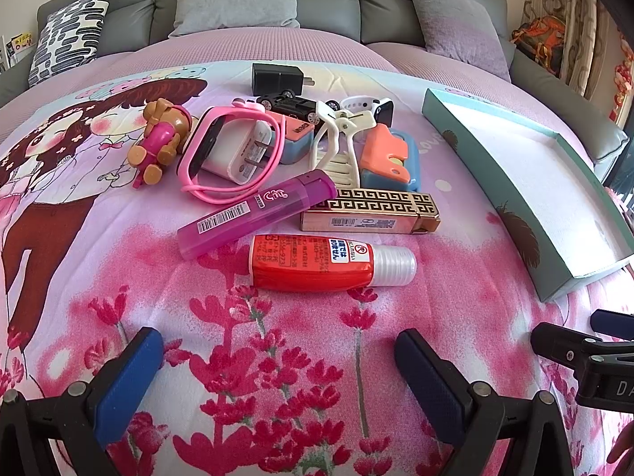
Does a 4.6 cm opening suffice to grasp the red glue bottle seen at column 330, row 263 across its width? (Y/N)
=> Y
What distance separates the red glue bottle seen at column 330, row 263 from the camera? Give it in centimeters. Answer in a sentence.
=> Looking through the camera, the red glue bottle seen at column 330, row 263 is about 11.0 cm away.
